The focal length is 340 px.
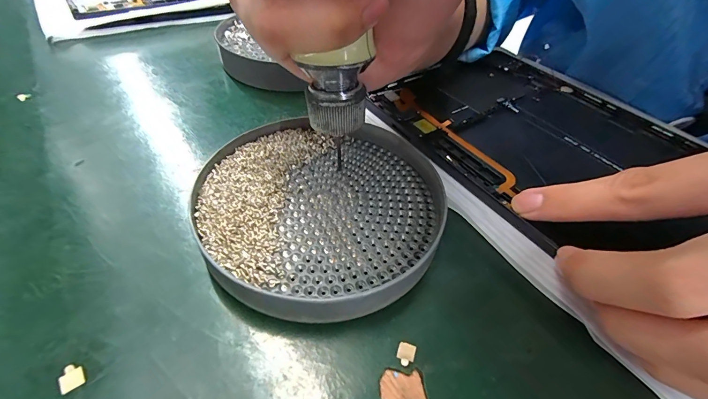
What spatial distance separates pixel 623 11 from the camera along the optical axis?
0.213 metres

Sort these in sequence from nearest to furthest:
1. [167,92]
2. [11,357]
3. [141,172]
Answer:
[11,357] < [141,172] < [167,92]

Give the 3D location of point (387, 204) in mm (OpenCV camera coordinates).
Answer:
(16, 2, 168)

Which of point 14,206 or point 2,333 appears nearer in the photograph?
point 2,333

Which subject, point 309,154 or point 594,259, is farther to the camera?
point 309,154

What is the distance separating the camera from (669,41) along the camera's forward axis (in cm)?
20.7

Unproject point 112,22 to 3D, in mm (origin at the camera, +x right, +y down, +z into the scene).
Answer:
(-213, -156, 300)

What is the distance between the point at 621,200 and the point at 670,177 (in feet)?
0.055

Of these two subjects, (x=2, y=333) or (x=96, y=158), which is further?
(x=96, y=158)

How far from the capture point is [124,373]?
0.116m

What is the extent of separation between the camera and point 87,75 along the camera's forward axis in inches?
10.16

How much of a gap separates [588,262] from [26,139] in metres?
0.292

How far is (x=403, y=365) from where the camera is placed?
122mm

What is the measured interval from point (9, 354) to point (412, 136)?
8.09 inches

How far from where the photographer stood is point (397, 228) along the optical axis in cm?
15.8

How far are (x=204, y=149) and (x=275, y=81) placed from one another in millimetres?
81

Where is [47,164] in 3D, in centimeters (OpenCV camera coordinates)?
(-16.6, -1.9, 18.4)

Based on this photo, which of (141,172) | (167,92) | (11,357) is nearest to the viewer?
(11,357)

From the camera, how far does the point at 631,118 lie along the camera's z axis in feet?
0.795

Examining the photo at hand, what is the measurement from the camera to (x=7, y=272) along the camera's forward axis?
0.139 meters

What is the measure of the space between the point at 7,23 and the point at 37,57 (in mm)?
94

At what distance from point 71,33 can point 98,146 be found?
17.0cm

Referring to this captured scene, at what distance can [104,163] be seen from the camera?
187 mm
